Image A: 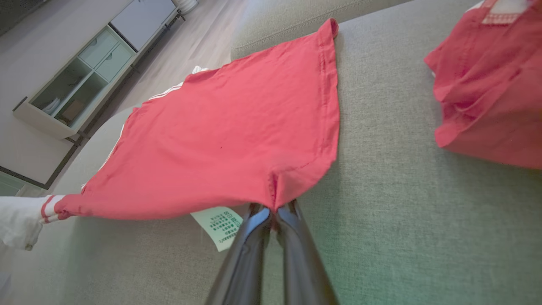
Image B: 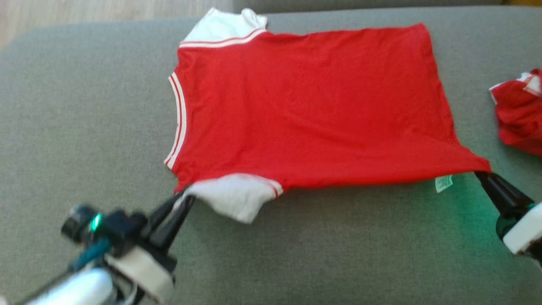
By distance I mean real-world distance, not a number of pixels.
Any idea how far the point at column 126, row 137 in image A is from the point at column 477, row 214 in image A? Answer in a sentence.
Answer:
Measured point to point, the point at column 126, row 137 in image A and the point at column 477, row 214 in image A are 46.6cm apart.
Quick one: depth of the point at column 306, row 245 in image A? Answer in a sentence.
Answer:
The image puts the point at column 306, row 245 in image A at a depth of 6.5cm.
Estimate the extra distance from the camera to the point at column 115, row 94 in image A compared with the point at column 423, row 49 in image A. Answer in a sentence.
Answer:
From the viewpoint, the point at column 115, row 94 in image A is farther than the point at column 423, row 49 in image A by approximately 182.2cm.
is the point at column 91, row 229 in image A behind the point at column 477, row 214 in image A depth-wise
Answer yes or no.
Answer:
yes
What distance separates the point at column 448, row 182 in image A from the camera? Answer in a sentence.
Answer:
From where the picture was taken, the point at column 448, row 182 in image A is about 12.6cm away.
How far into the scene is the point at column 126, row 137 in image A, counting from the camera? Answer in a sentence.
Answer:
The distance between the camera and the point at column 126, row 137 in image A comes out to 37.4cm.
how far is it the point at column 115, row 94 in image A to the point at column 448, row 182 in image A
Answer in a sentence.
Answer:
The straight-line distance between the point at column 115, row 94 in image A and the point at column 448, row 182 in image A is 259.9cm.
